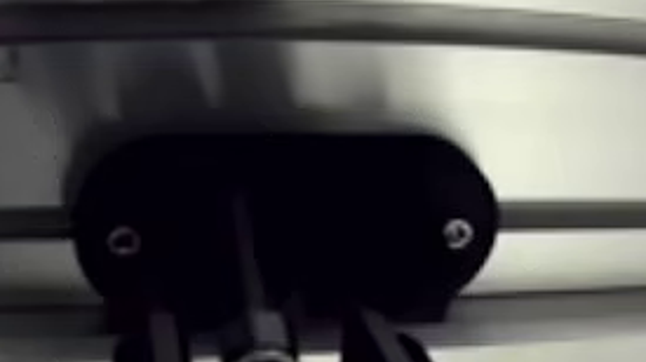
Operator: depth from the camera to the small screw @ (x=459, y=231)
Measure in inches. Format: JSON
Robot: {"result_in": 8.8}
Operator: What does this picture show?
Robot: A blurry close-up of a black, rounded plate with a small shiny fastener near each end, in front of a pale surface crossed by grey bars, with dark gripper-like parts at the bottom edge.
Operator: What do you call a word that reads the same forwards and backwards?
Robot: A palindrome
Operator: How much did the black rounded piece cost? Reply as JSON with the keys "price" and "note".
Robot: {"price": null, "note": "The price can't be told from the photo."}
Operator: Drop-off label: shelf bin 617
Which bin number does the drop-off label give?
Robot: 617
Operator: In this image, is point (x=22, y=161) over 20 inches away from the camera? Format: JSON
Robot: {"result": false}
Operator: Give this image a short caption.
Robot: Black rounded plate against grey bars
